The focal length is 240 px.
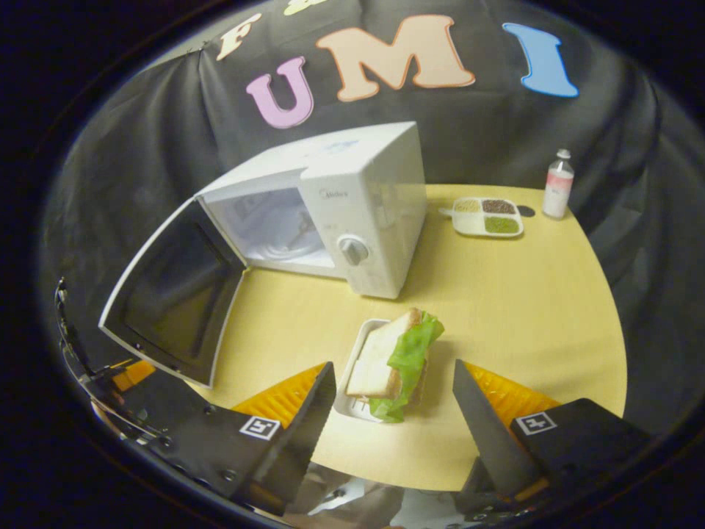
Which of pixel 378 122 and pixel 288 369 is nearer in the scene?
pixel 288 369

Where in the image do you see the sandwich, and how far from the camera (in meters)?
[395, 357], 0.189 meters

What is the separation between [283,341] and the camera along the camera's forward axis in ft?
1.263

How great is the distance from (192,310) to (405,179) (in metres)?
0.502

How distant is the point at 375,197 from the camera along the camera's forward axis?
0.799 feet

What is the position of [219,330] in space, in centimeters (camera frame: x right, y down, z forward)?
(-31.2, 16.4, 45.6)

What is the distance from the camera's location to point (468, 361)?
254mm

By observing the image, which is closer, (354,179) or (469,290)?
(354,179)

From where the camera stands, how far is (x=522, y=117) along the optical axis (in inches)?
12.55

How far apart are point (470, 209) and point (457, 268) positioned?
0.190 meters

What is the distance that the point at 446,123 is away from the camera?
424 millimetres

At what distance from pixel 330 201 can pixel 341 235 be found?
56mm

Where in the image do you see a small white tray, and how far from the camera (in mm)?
[355,407], 246 mm

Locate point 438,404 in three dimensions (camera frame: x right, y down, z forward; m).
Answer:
(0.098, 0.197, 0.226)

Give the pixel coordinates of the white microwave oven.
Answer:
(333, 213)

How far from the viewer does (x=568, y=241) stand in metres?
0.314

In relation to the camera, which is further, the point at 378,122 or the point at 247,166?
the point at 378,122

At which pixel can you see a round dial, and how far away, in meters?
[355, 250], 0.298 meters

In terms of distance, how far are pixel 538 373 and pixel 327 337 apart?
32.2 cm

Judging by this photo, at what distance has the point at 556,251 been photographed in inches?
12.32

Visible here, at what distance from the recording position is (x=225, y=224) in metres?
0.483
